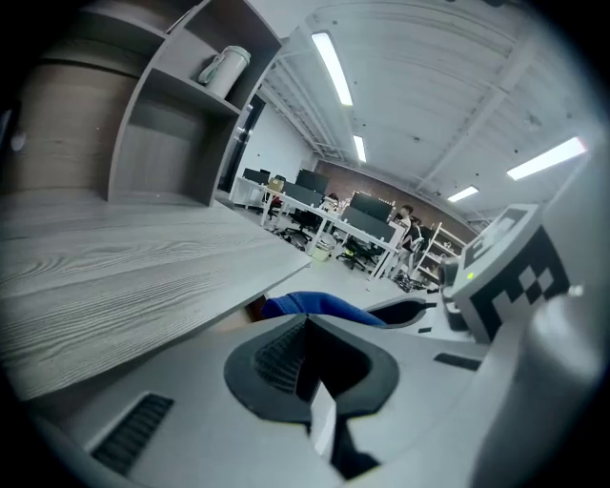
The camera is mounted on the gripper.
(1) Depth-wise, the cloth near <315, 304> or point <324, 209>: which comes first?
Solution: cloth near <315, 304>
(2) How far is point <289, 184> located from the cloth near <315, 304> in m?
Solution: 2.62
(3) What's nearer the camera in this picture, point <222, 299> or point <408, 276>?
Solution: point <222, 299>
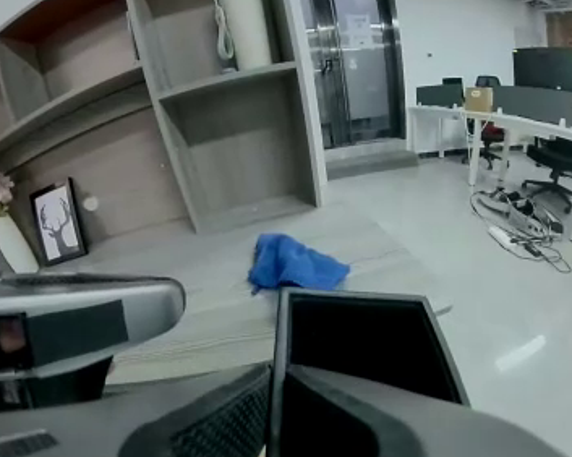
(4) Depth-wise, point <185, 240> or point <331, 138>: which comes first?
Solution: point <185, 240>
(5) How far is the black box near <371, 349> located from point <318, 392> in m?
Solution: 0.06
(6) What's nearer the camera in this picture, the black box near <371, 349> or point <345, 49>?
Solution: black box near <371, 349>
